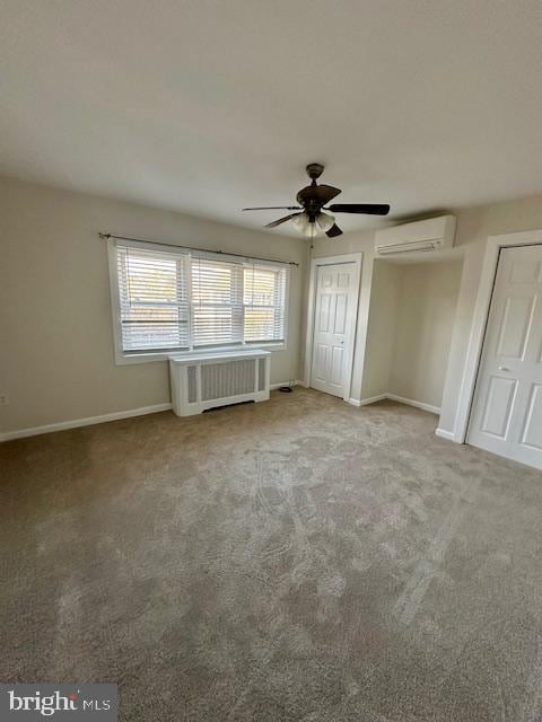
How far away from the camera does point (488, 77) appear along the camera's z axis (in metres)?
1.34

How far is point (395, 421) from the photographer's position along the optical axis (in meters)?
3.79

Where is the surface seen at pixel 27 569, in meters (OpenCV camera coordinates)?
(-1.33, 1.14, 1.58)

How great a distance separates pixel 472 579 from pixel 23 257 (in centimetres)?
435

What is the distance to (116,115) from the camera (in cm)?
174

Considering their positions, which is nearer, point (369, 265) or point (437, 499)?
point (437, 499)

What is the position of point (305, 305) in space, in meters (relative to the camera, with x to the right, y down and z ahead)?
(0.59, -0.96, 4.94)

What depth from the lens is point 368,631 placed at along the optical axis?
1.33 m

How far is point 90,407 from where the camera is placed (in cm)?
338

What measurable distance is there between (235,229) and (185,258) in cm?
87

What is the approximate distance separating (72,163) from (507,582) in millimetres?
4132

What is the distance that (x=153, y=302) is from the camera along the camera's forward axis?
355 cm

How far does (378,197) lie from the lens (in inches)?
114

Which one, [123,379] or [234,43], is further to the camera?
[123,379]

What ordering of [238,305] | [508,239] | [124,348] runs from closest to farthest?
[508,239] → [124,348] → [238,305]

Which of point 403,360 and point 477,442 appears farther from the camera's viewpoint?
point 403,360

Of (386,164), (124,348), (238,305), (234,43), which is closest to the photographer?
(234,43)

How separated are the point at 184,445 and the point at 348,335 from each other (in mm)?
2751

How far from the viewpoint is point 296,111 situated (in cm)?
164

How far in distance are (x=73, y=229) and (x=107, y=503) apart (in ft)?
8.89

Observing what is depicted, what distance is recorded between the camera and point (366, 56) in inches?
50.2

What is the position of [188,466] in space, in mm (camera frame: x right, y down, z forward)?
(-752, 957, 2617)

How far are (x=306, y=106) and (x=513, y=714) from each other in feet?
9.39
